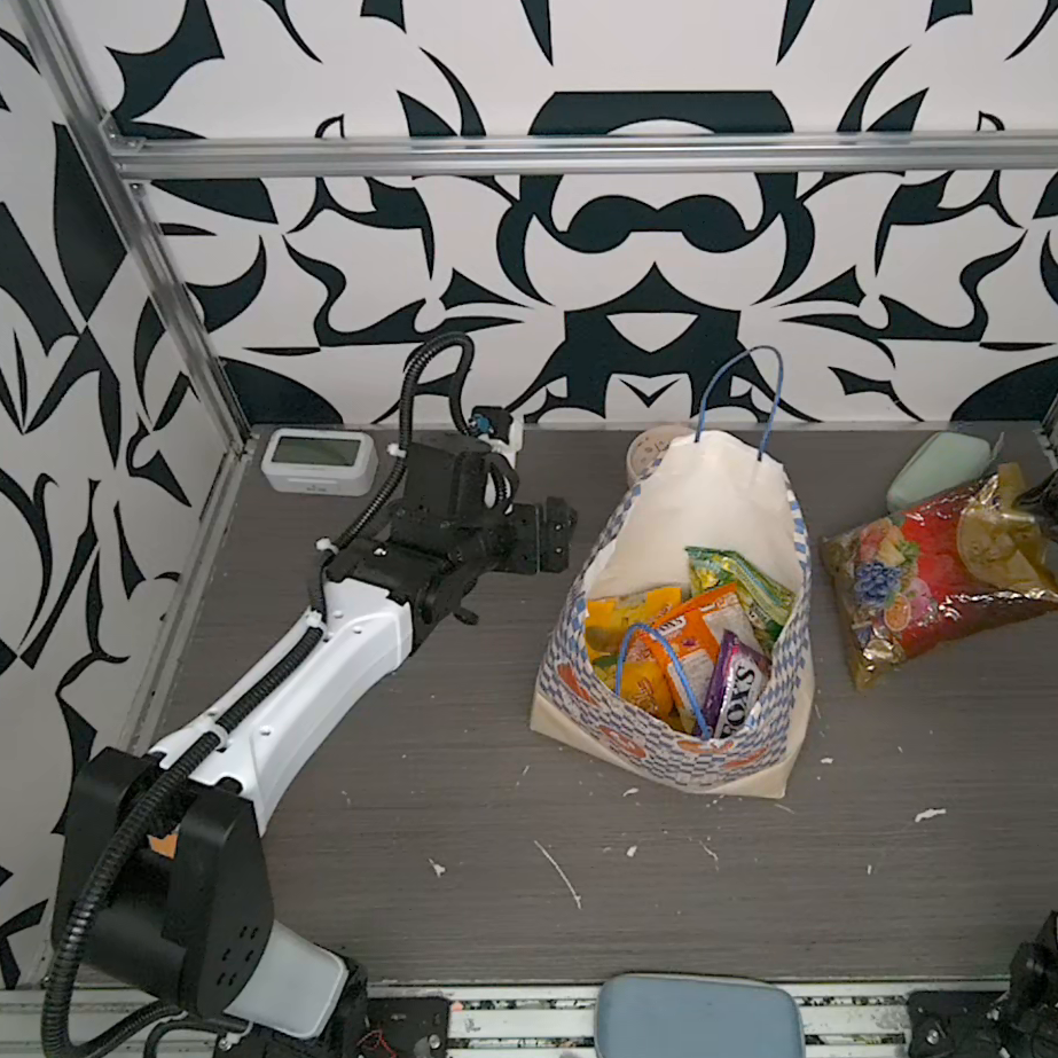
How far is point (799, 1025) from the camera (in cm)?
74.2
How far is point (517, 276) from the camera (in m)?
1.10
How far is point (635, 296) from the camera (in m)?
1.12
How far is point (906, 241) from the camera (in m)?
1.06
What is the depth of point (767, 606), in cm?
93.0
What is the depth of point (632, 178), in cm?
99.7
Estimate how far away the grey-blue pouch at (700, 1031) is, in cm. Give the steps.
True size ≈ 18.3 cm
Edge pixels: (592, 1031), (808, 1031)
Size in the image = 808 − 592 = 216 px
Focal length ≈ 870 px
Distance = focal length × true size / size in the image = 870 × 18.3 / 216 = 73.7 cm
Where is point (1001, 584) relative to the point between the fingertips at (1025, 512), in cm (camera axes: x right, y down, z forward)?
-5.3, 7.5, -5.8
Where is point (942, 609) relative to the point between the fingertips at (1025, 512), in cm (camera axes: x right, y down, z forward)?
-11.0, 10.2, -4.7
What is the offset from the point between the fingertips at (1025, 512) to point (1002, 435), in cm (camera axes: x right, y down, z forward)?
7.9, -10.9, 23.3
